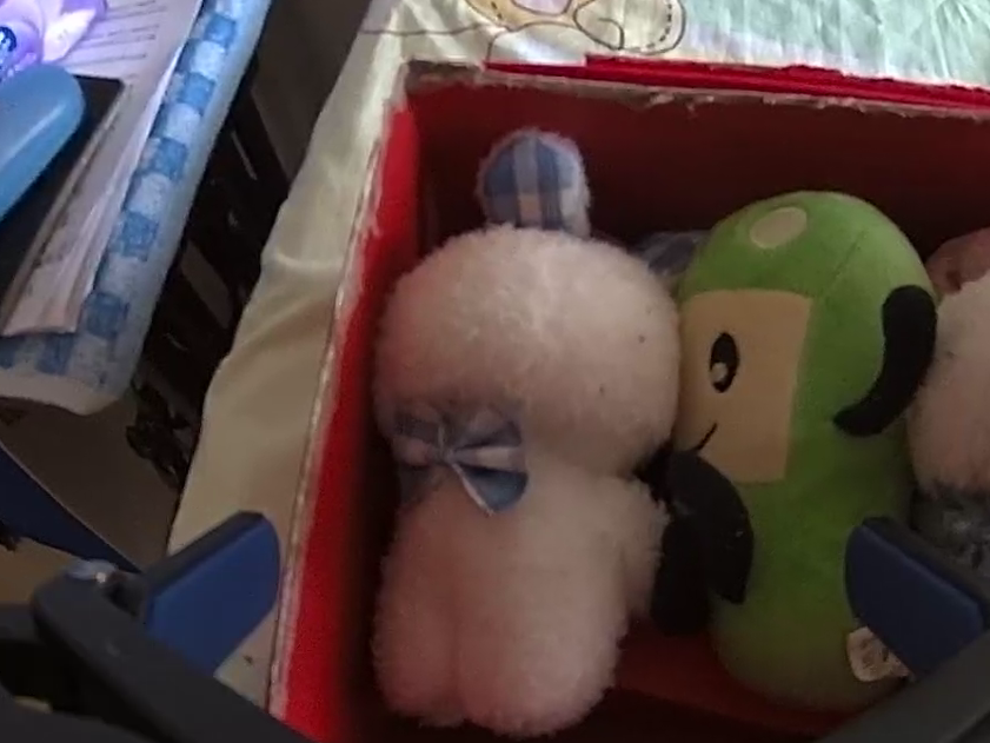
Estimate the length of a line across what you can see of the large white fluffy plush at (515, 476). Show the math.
Real size ~ 11.4 cm
Edges: (488, 726), (542, 230)
Size in pixels = sqrt((542 - 488)**2 + (726 - 230)**2) = 499 px
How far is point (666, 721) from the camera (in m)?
0.220
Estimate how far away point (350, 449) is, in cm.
19.1
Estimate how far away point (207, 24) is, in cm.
43.9
